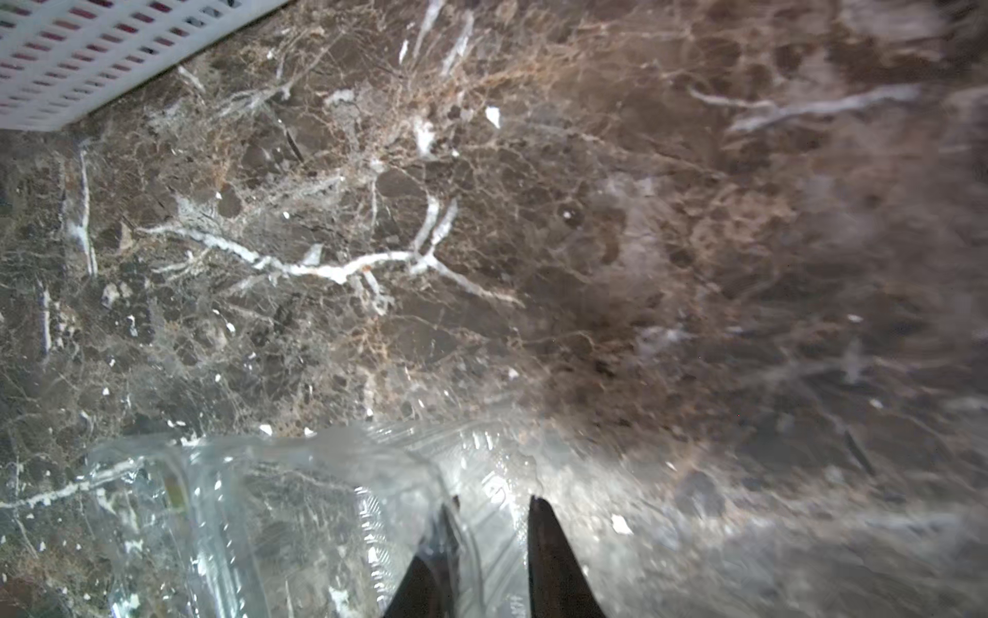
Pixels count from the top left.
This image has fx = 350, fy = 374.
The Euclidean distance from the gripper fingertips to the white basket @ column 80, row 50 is 261 millimetres.
